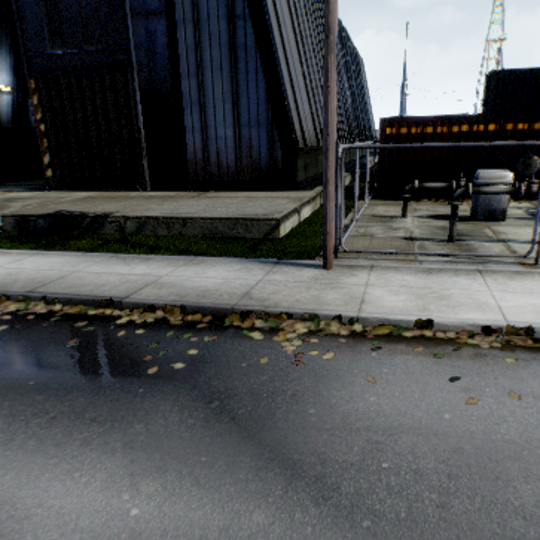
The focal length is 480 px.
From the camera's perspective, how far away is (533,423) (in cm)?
421

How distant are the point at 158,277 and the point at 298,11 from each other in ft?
60.1

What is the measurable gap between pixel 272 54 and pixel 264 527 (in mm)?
16611

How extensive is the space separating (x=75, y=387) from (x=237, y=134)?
564 inches

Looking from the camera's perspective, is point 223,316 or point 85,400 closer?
point 85,400

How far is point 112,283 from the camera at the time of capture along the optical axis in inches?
333

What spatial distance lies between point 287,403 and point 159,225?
9.03 m

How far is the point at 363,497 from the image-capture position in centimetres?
337

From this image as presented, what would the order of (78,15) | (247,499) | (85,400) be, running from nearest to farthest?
(247,499) < (85,400) < (78,15)

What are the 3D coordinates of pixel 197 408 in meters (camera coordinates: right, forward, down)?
(-0.72, 4.67, 1.40)

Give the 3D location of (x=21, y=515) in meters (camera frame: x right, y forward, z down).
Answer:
(-1.79, 3.34, 1.78)

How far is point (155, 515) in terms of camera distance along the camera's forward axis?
328 centimetres

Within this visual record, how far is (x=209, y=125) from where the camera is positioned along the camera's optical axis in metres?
18.3

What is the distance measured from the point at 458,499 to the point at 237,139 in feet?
53.6

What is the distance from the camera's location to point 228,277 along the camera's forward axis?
339 inches

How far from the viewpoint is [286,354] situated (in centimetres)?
582

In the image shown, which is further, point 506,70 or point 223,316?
point 506,70

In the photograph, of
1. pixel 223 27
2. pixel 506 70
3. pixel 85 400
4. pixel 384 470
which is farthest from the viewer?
pixel 506 70

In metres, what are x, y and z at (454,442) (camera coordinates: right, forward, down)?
(1.61, 3.97, 1.51)

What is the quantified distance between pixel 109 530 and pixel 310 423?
1.93 metres

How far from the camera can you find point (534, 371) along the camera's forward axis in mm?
5182

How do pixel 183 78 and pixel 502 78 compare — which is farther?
pixel 502 78

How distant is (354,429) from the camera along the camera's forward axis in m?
4.22
